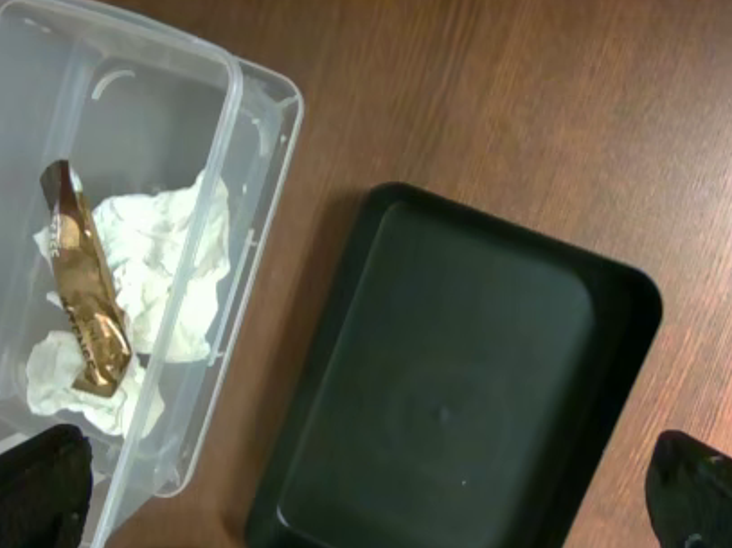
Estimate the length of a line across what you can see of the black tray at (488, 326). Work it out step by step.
Real size ≈ 19.8 cm
Edges: (306, 366), (591, 470)
Size in the image = √((591 - 306)² + (470 - 366)²) = 303 px
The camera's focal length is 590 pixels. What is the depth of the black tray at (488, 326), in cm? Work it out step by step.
Depth = focal length · real size / size in the image = 590 · 19.8 / 303 = 38.6 cm
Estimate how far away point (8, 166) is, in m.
0.406
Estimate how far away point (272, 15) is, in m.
0.413
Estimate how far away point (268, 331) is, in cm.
42.2
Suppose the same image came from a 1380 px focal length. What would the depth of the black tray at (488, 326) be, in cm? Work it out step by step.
Depth = focal length · real size / size in the image = 1380 · 19.8 / 303 = 90.2 cm
